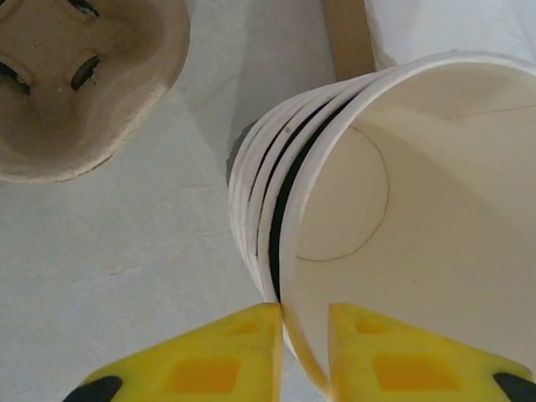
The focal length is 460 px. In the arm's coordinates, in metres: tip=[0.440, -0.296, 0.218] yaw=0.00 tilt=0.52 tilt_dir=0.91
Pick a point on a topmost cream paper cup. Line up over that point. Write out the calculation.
Topmost cream paper cup: at (460, 222)
Going straight down, the gripper lands at: (305, 327)
Error right in the image ≈ 0.075 m
Error up in the image ≈ 0.007 m
Image right, in the arm's axes = (cos(yaw), sin(yaw)) = (cos(0.00), sin(0.00)) = (1.000, 0.000)
Image up, in the arm's axes = (-sin(yaw), cos(yaw)) = (0.000, 1.000)
Move = error right * image right + error up * image up = 0.075 * (1.000, 0.000) + 0.007 * (0.000, 1.000) = (0.075, 0.007) m
Goal = tip + move = (0.440, -0.296) + (0.075, 0.007) = (0.515, -0.289) m
Length of the move = sqrt(0.075^2 + 0.007^2) = 0.075 m
Already lined up (within 0.02 m)? 0.075 >= 0.02, so no
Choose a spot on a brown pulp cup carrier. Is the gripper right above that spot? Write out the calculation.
Brown pulp cup carrier: at (51, 23)
Going straight down, the gripper lands at: (305, 327)
Error right in the image ≈ -0.068 m
Error up in the image ≈ 0.090 m
Image right, in the arm's axes = (cos(yaw), sin(yaw)) = (cos(0.00), sin(0.00)) = (1.000, 0.000)
Image up, in the arm's axes = (-sin(yaw), cos(yaw)) = (0.000, 1.000)
Move = error right * image right + error up * image up = -0.068 * (1.000, 0.000) + 0.090 * (0.000, 1.000) = (-0.068, 0.090) m
Goal = tip + move = (0.440, -0.296) + (-0.068, 0.090) = (0.372, -0.206) m
Length of the move = sqrt((-0.068)^2 + 0.090^2) = 0.113 m
Lined up (within 0.02 m)? 0.113 >= 0.02, so no
